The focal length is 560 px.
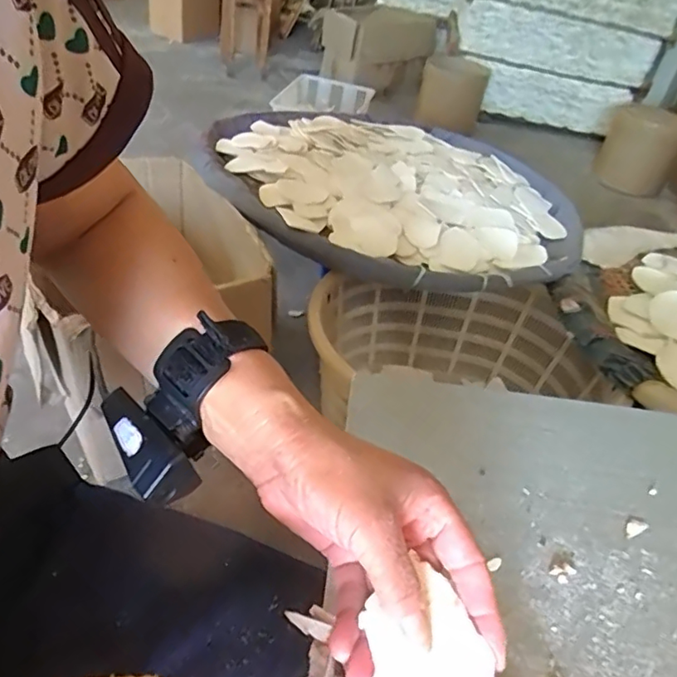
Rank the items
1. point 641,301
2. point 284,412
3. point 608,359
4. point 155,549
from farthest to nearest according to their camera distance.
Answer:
point 641,301 > point 608,359 > point 155,549 > point 284,412

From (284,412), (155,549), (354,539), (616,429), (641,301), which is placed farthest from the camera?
(641,301)

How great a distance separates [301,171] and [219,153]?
19.3 cm

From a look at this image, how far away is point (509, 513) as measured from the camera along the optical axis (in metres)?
0.424

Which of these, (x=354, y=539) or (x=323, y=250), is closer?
(x=354, y=539)

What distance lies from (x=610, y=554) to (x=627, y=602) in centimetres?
3.4

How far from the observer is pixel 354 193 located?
124.2cm

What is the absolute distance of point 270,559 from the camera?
0.451 metres

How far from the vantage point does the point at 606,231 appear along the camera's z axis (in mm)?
1391

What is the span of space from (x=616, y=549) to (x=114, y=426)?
35.1cm

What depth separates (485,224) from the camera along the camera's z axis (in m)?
1.201

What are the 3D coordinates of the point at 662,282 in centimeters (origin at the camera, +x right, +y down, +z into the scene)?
(67.8, -11.9, 118.2)

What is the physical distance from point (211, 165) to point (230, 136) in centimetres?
26.6

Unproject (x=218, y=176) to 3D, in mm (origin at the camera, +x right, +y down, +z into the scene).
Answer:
(-252, -341, 1157)

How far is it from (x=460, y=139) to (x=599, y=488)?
4.690 feet

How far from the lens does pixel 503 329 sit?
1253 mm

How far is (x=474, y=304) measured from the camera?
1263 millimetres

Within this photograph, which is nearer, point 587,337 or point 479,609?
point 479,609

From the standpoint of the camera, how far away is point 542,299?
3.857 feet

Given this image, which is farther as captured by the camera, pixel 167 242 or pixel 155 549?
pixel 155 549

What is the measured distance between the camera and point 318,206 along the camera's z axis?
1169mm

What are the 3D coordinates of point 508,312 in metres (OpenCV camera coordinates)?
(0.371, -0.059, 1.231)

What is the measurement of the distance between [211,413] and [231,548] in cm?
18.9
